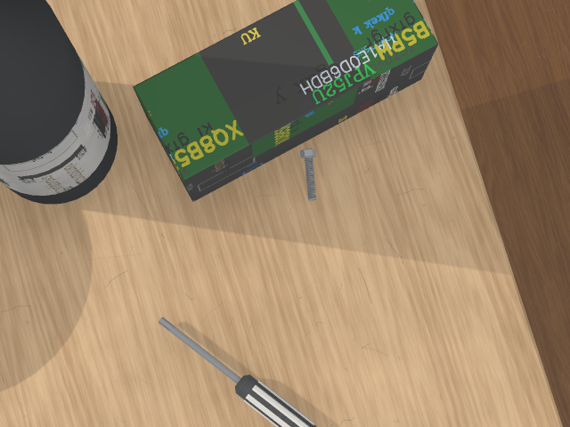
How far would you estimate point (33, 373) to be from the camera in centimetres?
85.2

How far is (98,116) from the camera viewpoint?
0.777 metres

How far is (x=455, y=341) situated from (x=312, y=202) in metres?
0.134

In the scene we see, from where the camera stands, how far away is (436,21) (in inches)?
66.03

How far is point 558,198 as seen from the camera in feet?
5.404

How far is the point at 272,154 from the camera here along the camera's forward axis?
85.3 centimetres

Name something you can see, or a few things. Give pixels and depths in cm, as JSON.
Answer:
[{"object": "box", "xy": [281, 84], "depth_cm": 78.5}]

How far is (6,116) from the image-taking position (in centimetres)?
63.1

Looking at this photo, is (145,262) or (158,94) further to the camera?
(145,262)

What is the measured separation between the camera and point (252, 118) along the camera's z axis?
2.565ft

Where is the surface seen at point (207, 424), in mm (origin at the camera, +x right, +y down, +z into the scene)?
(-51, 140, 849)

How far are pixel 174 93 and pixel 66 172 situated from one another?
8.1 centimetres

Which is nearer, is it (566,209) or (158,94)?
(158,94)

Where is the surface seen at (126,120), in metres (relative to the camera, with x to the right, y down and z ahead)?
(-0.108, -0.064, 0.876)

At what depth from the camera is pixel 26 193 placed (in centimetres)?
82.6

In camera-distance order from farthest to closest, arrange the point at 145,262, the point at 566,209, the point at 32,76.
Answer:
the point at 566,209
the point at 145,262
the point at 32,76

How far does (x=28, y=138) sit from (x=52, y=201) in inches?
7.45

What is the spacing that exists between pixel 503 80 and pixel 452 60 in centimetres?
7.1
